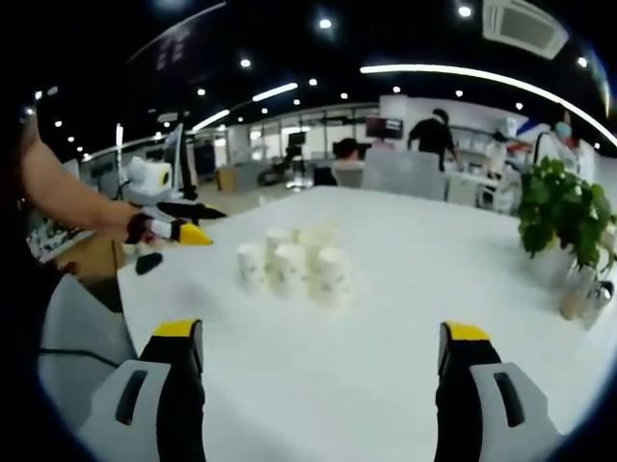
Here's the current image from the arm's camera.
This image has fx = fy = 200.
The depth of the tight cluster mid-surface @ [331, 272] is 0.30 metres.
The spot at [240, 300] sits 0.34 metres from the camera.
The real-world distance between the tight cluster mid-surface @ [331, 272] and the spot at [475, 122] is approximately 5.11 metres.
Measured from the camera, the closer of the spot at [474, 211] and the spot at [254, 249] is the spot at [254, 249].
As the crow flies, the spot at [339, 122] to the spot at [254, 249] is 5.58 metres.
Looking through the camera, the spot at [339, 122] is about 4.96 metres away.
